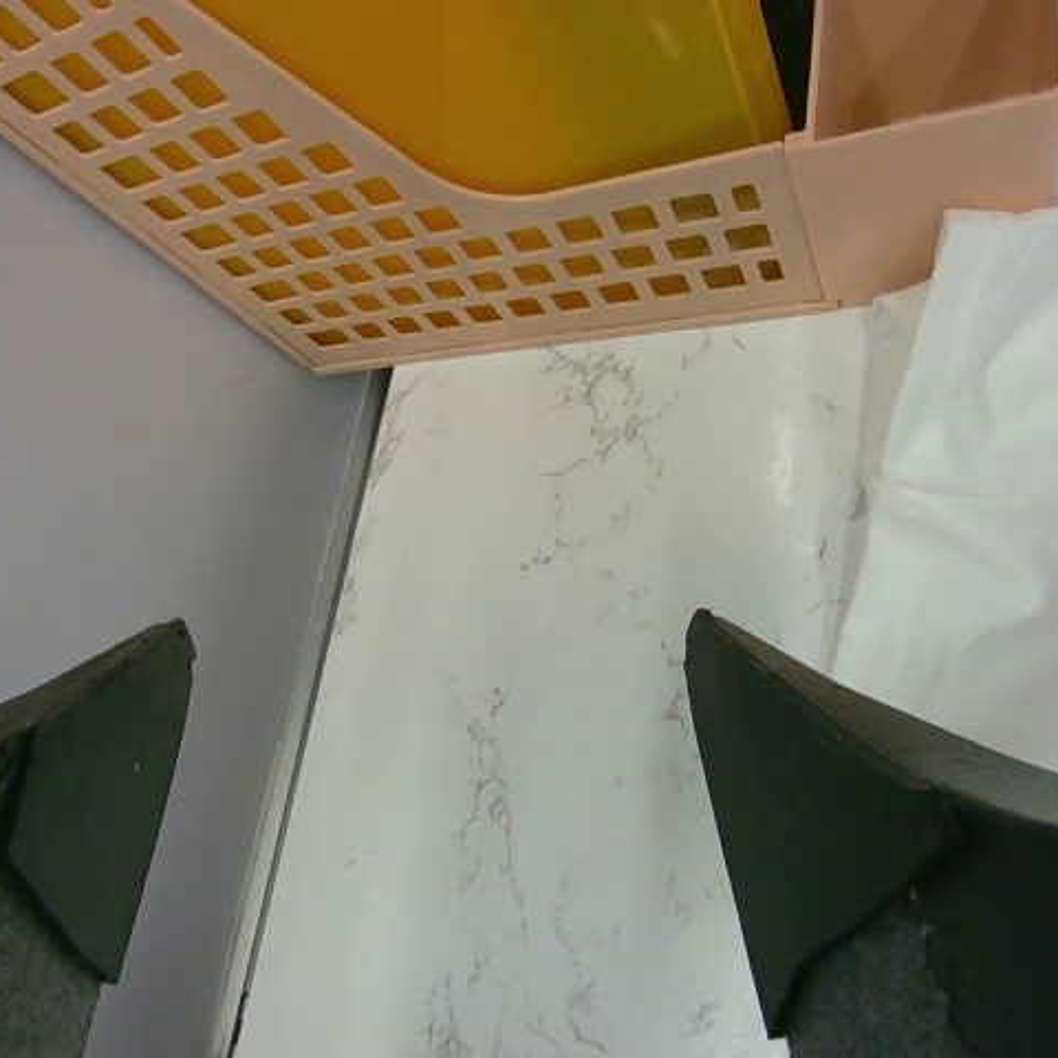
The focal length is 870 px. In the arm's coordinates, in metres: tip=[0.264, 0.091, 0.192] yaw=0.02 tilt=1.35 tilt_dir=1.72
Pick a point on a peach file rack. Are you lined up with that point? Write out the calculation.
Peach file rack: at (366, 263)
Spot straight below the gripper: (712, 782)
Offset right in the picture ≈ -0.092 m
Offset up in the picture ≈ 0.203 m
Picture right, in the arm's axes = (cos(yaw), sin(yaw)) = (cos(0.02), sin(0.02)) = (1.000, 0.020)
Picture up, in the arm's axes = (-sin(yaw), cos(yaw)) = (-0.020, 1.000)
Move = offset right * picture right + offset up * picture up = -0.092 * (1.000, 0.020) + 0.203 * (-0.020, 1.000) = (-0.096, 0.201) m
Target = tip + move = (0.264, 0.091) + (-0.096, 0.201) = (0.168, 0.292) m
Length of the move = sqrt((-0.096)^2 + 0.201^2) = 0.223 m
Lined up (within 0.02 m)? 0.223 >= 0.02, so no
